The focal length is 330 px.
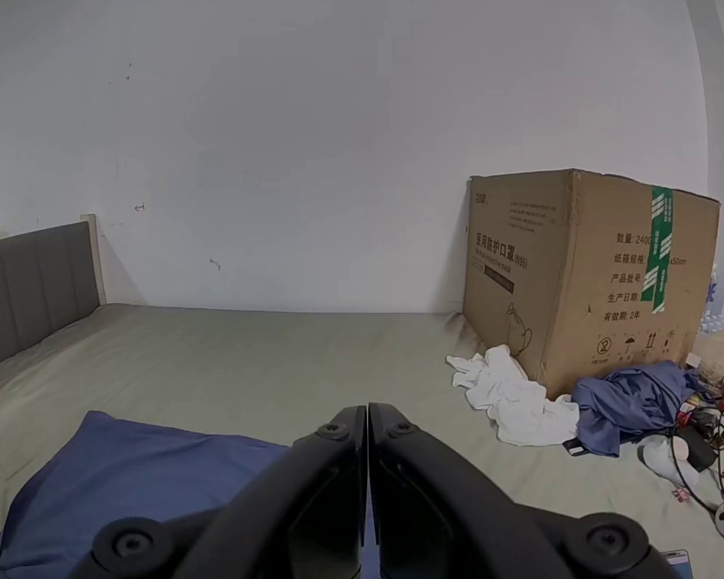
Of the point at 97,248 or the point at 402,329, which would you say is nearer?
the point at 402,329

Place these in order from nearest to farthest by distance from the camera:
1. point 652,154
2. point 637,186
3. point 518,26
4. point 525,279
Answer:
point 637,186
point 525,279
point 518,26
point 652,154

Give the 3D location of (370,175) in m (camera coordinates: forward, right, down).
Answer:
(1.086, 0.029, -0.387)

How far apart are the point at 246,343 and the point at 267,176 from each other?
0.575 meters

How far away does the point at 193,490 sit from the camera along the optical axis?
0.412 metres

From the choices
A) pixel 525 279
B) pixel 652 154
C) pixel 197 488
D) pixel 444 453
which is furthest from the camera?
pixel 652 154

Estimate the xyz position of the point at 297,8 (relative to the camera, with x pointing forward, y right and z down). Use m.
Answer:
(0.896, -0.245, -1.006)

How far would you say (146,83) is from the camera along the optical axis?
3.168 feet

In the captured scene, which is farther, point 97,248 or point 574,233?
point 97,248

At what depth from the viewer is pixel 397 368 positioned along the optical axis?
0.821 meters

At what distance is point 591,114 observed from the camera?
975 mm

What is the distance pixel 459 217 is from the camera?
3.692 feet

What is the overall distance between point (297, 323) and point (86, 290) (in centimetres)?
92.7

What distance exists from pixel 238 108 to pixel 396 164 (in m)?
0.605

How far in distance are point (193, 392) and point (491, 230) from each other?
2.953ft

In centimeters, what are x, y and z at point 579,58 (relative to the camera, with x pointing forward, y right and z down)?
(90.5, 86.2, -90.2)

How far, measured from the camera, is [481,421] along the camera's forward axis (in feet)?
1.981

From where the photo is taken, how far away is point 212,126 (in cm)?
103.1

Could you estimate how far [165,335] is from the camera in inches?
37.20

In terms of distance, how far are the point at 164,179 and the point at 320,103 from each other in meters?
0.660

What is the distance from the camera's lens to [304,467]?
72mm

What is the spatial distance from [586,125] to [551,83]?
0.720ft
